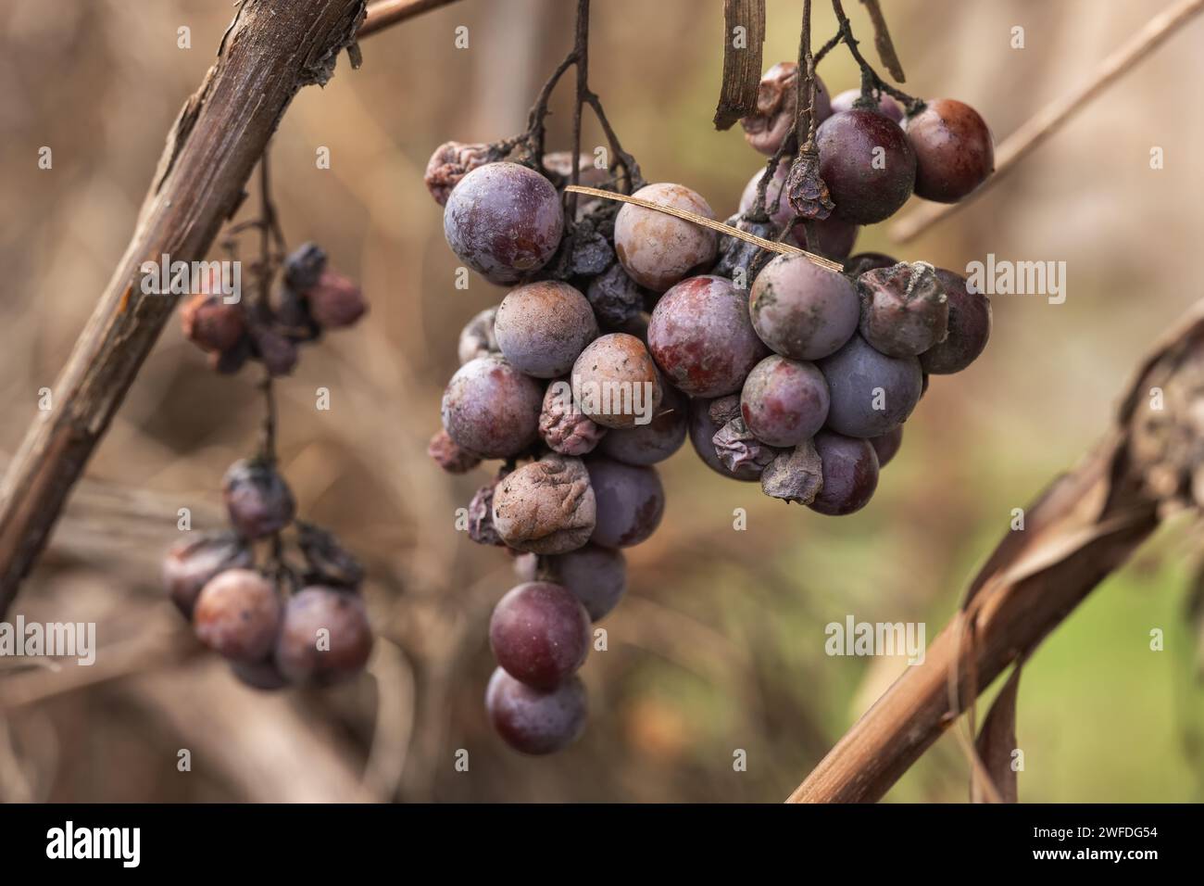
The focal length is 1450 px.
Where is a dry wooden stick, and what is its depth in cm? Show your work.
Position in the image: (709, 223)
Endpoints: (567, 184), (842, 267)
Span in the image = √((842 − 567)² + (267 − 184)²) = 287 px
True span ≈ 3.4 cm
Depth = focal length × true span / span in the image = 1450 × 3.4 / 287 = 17.2 cm
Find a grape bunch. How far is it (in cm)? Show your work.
Position in the image: (682, 357)
Endpoints: (474, 540), (966, 107)
Span in the image = √((966 − 474)² + (540 − 107)²) = 655 px
True span ≈ 8.1 cm
Depth = focal length × true span / span in the image = 1450 × 8.1 / 655 = 17.9 cm
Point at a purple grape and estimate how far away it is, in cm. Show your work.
Position in the image: (783, 212)
Endpoints: (749, 183), (851, 251)
Span in the image = √((851 − 749)² + (251 − 183)²) = 123 px
True span ≈ 1.6 cm
Depth = focal length × true span / span in the image = 1450 × 1.6 / 123 = 18.9 cm
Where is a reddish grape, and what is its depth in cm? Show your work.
Position in the image: (504, 221)
Endpoints: (452, 191), (555, 251)
Span in the image = √((555 − 452)² + (251 − 191)²) = 119 px
True span ≈ 1.5 cm
Depth = focal length × true span / span in the image = 1450 × 1.5 / 119 = 18.3 cm
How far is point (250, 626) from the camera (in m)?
0.24
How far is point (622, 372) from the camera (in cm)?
17.4
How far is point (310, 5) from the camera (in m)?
0.18
